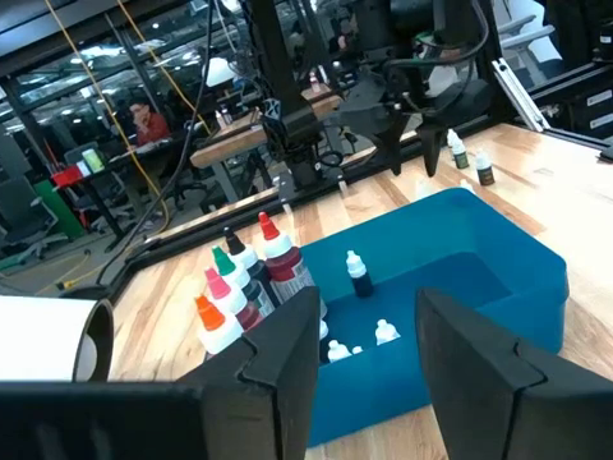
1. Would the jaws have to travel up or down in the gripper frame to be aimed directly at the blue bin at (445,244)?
Down.
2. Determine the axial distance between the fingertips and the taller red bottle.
0.230 m.
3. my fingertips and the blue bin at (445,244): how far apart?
0.335 m.
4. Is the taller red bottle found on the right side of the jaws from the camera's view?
No.
